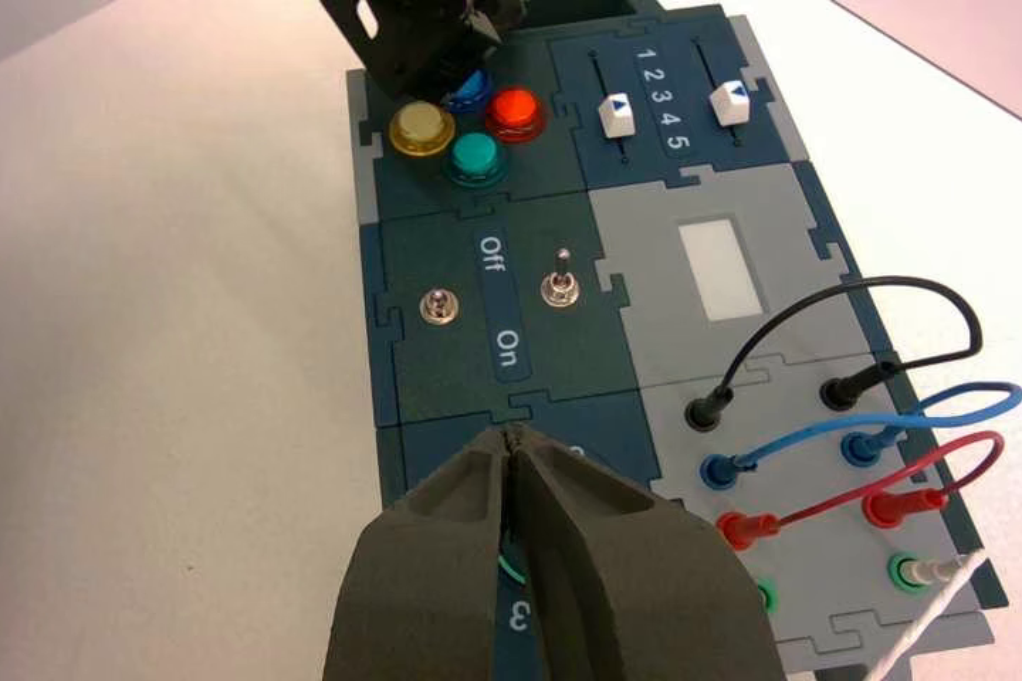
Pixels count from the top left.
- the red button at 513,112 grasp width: 29 mm
